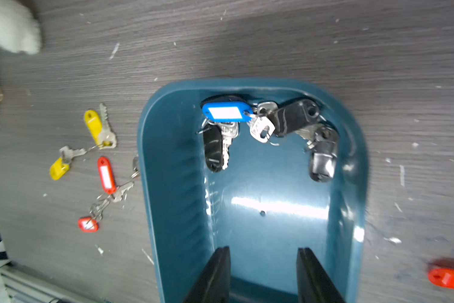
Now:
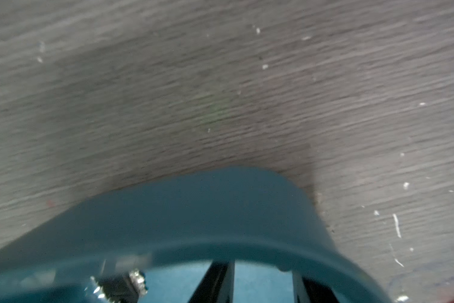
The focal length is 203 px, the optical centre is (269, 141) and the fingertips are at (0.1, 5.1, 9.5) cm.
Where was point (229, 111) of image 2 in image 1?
[307, 65]
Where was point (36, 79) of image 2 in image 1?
[215, 28]
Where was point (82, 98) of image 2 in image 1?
[233, 42]
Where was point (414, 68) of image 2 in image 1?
[436, 60]
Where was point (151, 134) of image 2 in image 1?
[261, 69]
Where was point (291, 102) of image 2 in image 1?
[345, 67]
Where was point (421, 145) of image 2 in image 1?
[433, 117]
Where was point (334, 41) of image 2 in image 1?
[383, 33]
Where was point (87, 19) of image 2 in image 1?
[249, 1]
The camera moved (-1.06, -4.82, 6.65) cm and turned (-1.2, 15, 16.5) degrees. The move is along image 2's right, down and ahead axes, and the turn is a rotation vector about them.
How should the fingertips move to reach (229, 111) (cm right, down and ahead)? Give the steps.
Match in image 1: (307, 65)
Lens distortion: small, but non-square pixels can throw off triangulation
Depth ~ 9.8 cm
Right of the camera ~ -2.0 cm
Down from the camera ~ -1.3 cm
Offset = (right, down, depth) - fingertips = (-2.0, -1.3, 9.8) - (0.1, 5.1, 9.5) = (-2.1, -6.4, 0.3) cm
Between the fingers? no
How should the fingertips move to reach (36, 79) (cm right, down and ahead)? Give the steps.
Match in image 1: (215, 28)
Lens distortion: small
Corrected for the turn = (215, 28) rotated by (1.2, -15, -16.5) degrees = (115, 38)
Shift in x = 115 - 36 = 79 px
Pixels from centre = 115 - 269 = -154 px
Depth = (focal length * move right - pixels from centre * move ahead) / shift = (203 * (-1.06) - (-154) * 6.65) / 79 = (-215.18 - (-1024.1)) / 79 = 808.92 / 79 = 10.2 cm
Right of the camera ~ -11.8 cm
Down from the camera ~ -2.9 cm
Offset = (right, down, depth) - fingertips = (-11.8, -2.9, 10.2) - (0.1, 5.1, 9.5) = (-11.9, -8.0, 0.7) cm
Between the fingers? no
